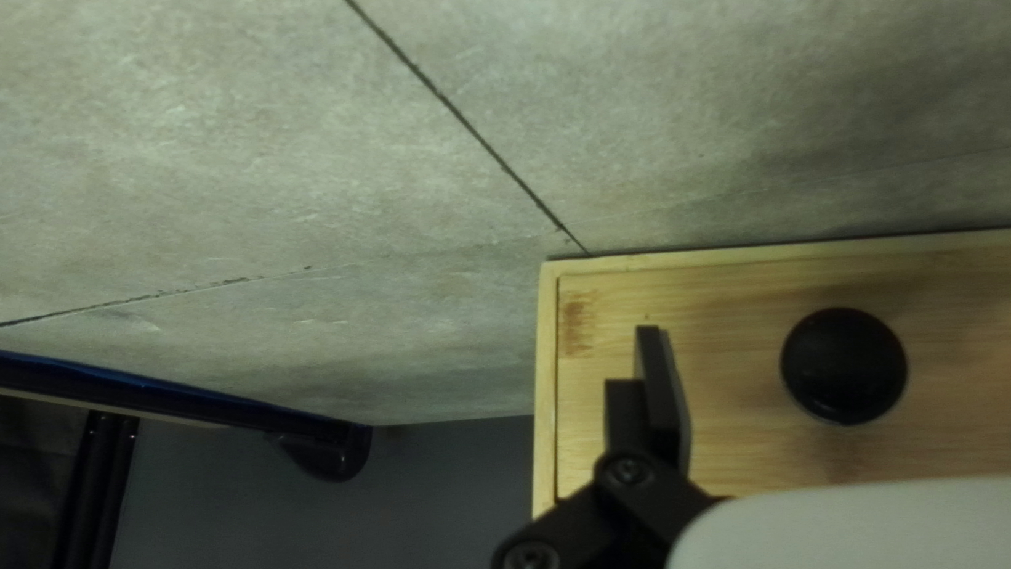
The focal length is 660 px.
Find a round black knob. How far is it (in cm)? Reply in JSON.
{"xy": [843, 365], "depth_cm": 17.1}
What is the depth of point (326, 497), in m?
0.607
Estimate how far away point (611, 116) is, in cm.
14.6
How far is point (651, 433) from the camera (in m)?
0.114
